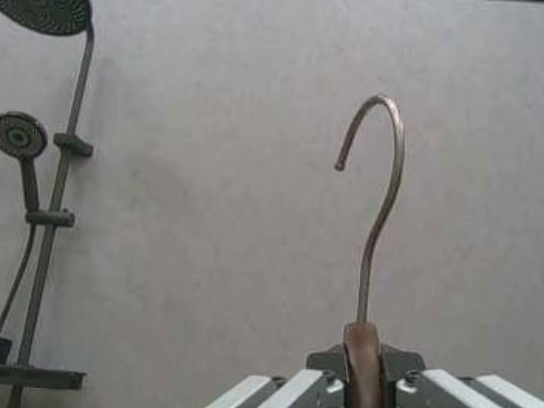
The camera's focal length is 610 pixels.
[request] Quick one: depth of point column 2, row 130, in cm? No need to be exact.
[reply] Close to 135cm.
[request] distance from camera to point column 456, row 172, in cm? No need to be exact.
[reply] About 144cm from the camera.
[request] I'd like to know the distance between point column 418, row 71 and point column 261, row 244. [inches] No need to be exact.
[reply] 23in
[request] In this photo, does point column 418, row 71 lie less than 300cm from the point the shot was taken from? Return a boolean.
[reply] true
